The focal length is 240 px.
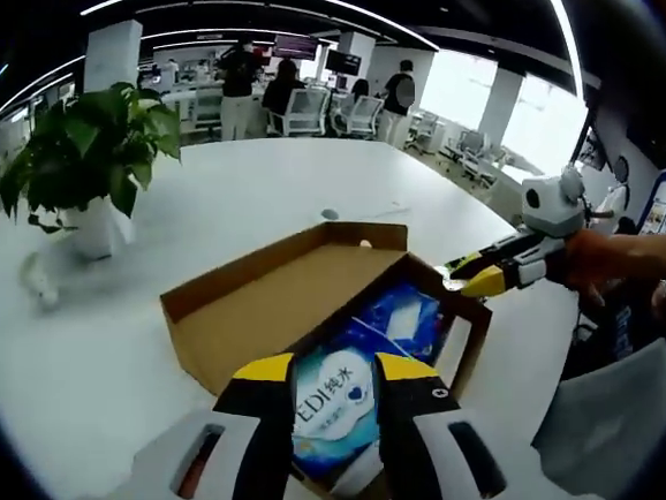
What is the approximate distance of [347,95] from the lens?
9.528 ft

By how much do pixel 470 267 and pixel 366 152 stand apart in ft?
2.76

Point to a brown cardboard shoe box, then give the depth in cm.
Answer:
(470, 317), 29.2 cm

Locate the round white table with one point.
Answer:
[98,366]

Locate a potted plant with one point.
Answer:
(86, 159)

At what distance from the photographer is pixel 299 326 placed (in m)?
0.23

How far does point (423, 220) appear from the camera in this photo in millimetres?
602

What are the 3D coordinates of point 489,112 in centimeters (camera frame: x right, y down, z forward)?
(317.2, -281.2, 362.2)

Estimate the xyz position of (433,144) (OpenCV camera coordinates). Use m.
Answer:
(2.048, -2.150, 4.337)

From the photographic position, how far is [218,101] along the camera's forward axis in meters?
2.24

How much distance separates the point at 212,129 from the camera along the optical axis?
2522 mm

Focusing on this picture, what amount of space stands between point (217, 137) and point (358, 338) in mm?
3126

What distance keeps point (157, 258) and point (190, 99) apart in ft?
9.87

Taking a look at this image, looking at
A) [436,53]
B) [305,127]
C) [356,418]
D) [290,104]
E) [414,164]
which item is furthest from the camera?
[436,53]

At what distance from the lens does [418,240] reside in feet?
1.72

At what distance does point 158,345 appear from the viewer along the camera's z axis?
9.29 inches

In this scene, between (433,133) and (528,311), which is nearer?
(528,311)

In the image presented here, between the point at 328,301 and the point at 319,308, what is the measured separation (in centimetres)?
1.6

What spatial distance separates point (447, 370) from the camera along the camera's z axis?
223 mm

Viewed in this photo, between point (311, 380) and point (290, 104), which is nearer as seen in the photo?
point (311, 380)
